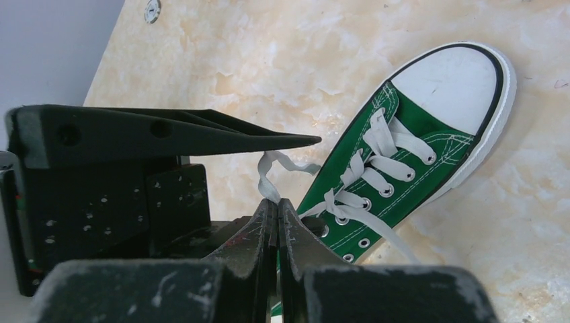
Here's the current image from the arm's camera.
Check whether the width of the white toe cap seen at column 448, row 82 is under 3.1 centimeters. No
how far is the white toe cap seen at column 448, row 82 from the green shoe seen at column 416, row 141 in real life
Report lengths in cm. 4.5 centimeters
